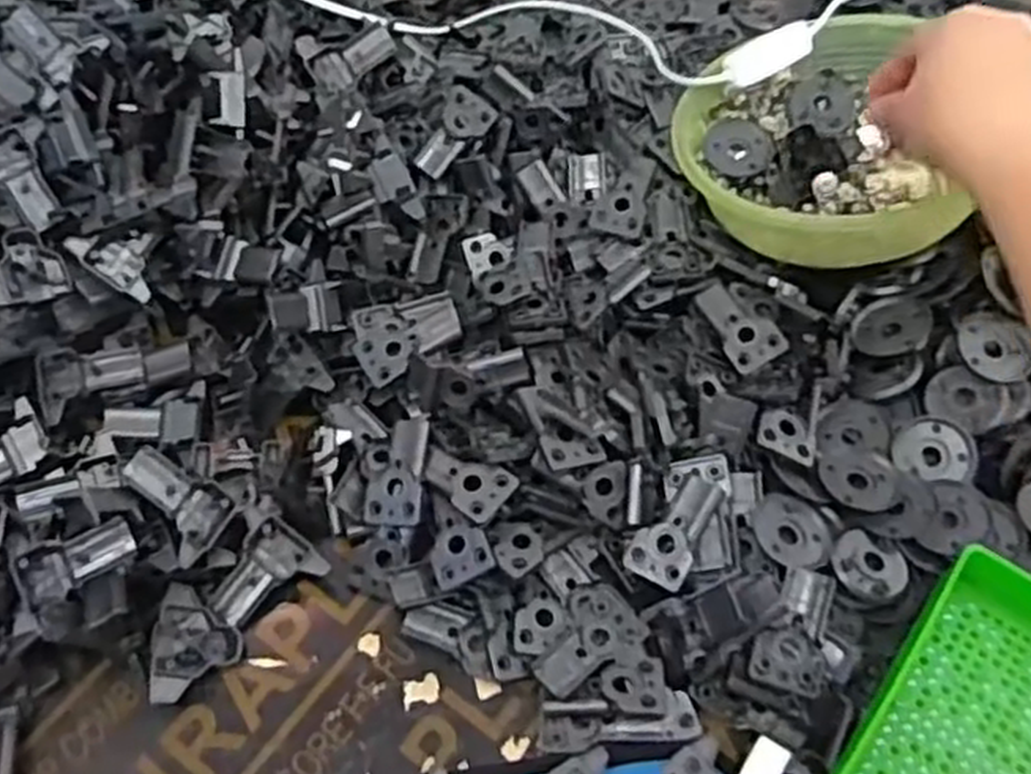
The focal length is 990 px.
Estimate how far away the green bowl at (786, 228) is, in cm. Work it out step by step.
Endpoints: (676, 103), (914, 32)
True size ≈ 15.2 cm
Size in pixels = √((914 - 676)² + (103 - 32)²) = 248 px
Distance from the camera = focal length × true size / size in pixels = 990 × 15.2 / 248 = 60.7 cm
